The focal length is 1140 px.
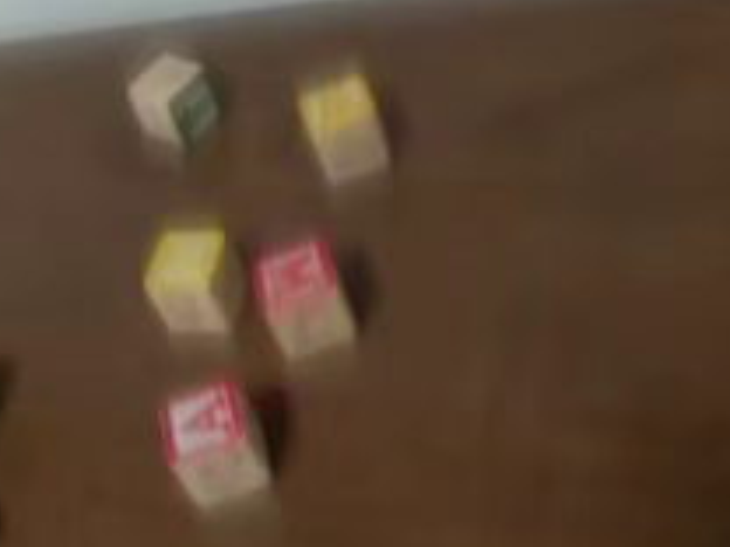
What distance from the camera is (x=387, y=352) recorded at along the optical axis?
1.439 ft

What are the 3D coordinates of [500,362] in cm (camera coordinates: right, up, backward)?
(4.7, -3.3, -42.3)

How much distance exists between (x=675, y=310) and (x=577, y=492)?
0.08m

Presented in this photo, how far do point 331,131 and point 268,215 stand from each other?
5.0 cm

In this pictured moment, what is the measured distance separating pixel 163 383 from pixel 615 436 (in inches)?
7.03

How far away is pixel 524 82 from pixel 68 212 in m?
0.22

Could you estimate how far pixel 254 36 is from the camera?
0.60 meters

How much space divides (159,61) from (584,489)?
29.9cm

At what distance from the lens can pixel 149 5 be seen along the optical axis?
62.0cm

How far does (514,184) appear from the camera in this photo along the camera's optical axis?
0.48 m

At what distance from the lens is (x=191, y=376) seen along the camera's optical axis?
0.46 meters

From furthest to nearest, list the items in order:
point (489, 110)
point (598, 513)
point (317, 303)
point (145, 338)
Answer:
point (489, 110), point (145, 338), point (317, 303), point (598, 513)

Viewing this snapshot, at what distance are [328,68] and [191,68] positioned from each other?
6.7 cm

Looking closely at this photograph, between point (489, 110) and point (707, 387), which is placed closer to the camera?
point (707, 387)

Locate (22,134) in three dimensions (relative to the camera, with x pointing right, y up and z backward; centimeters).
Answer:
(-18.5, 7.5, -60.1)

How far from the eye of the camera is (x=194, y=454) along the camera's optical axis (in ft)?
1.30

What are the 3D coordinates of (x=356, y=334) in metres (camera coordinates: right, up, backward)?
(-0.005, -0.024, -0.446)

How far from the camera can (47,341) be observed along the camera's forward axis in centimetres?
49.3

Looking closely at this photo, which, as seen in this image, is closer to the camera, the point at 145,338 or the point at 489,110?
the point at 145,338

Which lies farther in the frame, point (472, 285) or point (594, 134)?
point (594, 134)

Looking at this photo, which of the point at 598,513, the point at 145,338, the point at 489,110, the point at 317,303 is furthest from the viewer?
the point at 489,110

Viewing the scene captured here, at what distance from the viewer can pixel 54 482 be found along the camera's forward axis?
1.447ft

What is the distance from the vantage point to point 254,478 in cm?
41.0
